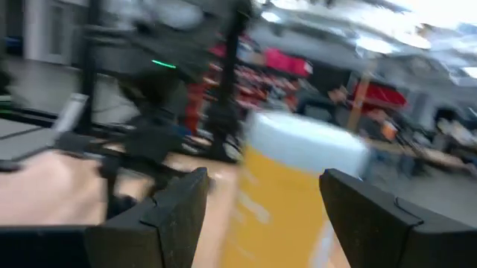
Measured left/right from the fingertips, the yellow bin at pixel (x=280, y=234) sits 2.3 centimetres right.
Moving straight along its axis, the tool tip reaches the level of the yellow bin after 6.2 centimetres.
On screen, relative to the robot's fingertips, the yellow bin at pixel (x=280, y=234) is lower.
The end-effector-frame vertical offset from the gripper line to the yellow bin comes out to 9.0 centimetres down.
